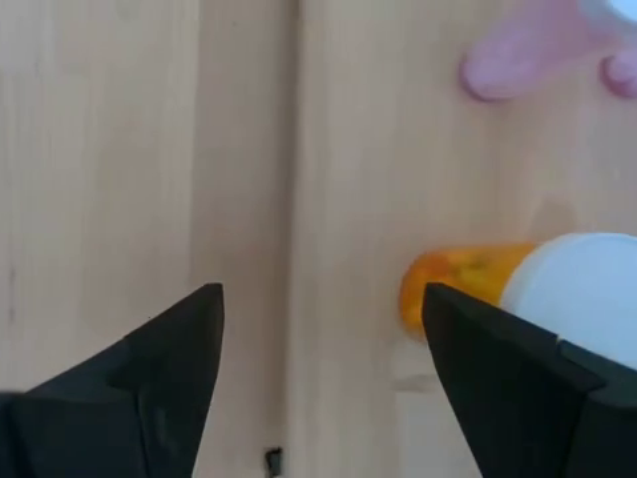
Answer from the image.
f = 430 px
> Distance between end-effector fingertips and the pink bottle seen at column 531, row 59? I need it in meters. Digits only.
0.100
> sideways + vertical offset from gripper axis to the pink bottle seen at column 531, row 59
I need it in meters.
right by 0.066 and up by 0.060
